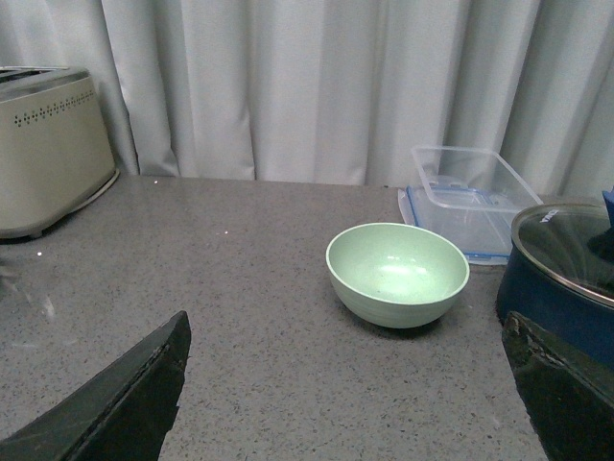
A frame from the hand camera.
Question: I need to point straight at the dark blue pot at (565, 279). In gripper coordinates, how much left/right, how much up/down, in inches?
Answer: 7.4 inches right / 4.1 inches down

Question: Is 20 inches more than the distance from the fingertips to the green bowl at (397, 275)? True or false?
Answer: true

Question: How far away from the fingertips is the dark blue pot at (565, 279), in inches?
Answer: 10.5 inches

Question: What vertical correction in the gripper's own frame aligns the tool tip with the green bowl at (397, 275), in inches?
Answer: 7.1 inches down

